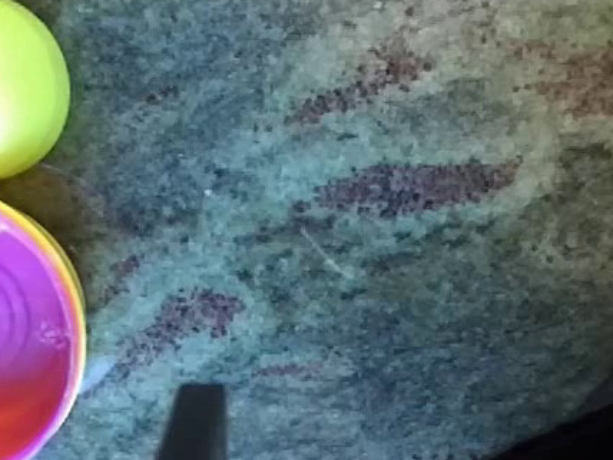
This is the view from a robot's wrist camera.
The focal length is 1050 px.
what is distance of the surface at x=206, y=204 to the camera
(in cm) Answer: 44.6
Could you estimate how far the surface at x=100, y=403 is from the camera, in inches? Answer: 18.1
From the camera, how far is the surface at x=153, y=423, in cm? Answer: 45.9
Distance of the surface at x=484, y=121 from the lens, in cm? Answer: 43.7
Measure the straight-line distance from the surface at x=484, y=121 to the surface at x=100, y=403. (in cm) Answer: 20.5
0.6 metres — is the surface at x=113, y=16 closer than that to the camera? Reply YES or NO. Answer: YES.
